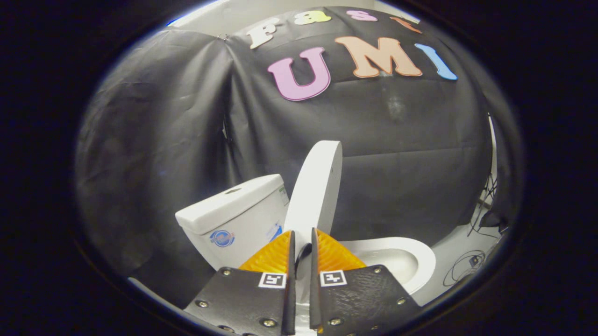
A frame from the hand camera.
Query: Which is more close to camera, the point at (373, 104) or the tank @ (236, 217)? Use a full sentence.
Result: Between the point at (373, 104) and the tank @ (236, 217), the one more in the foreground is the tank @ (236, 217).
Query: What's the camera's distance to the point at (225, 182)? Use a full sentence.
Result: The point at (225, 182) has a depth from the camera of 69.0 centimetres.
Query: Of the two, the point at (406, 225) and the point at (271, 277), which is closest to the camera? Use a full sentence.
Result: Of the point at (406, 225) and the point at (271, 277), nearest the camera position is the point at (271, 277).
